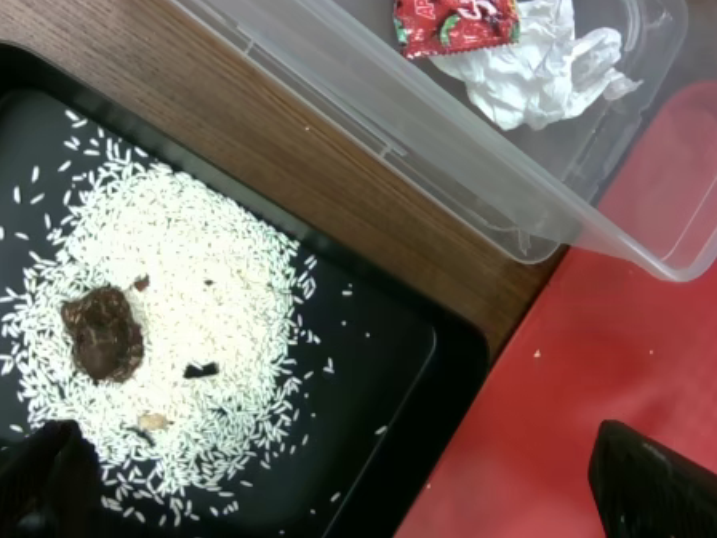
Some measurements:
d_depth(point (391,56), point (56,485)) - 3.2 in
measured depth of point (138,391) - 9.7 in
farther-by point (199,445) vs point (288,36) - 1.8 in
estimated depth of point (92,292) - 9.2 in
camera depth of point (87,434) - 9.6 in
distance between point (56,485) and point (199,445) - 7.5 in
